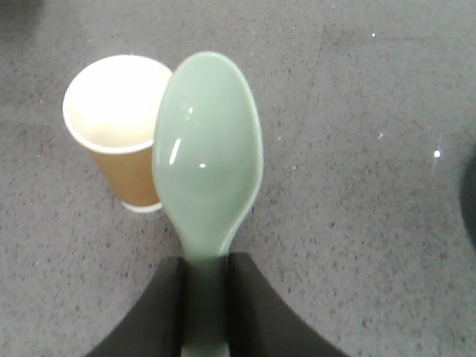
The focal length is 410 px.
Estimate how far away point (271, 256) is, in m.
0.367
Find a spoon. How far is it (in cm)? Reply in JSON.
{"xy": [208, 157], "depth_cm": 13.4}
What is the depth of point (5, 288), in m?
0.351
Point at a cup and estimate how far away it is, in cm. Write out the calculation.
Location: (114, 124)
Edge pixels: (110, 184), (119, 55)
Apparent size = sqrt((119 - 110)**2 + (184 - 55)**2) = 129 px
Actual size ~ 10.1 cm
Distance from the camera = focal length * actual size / apparent size = 410 * 10.1 / 129 = 32.1 cm
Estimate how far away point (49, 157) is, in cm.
42.6
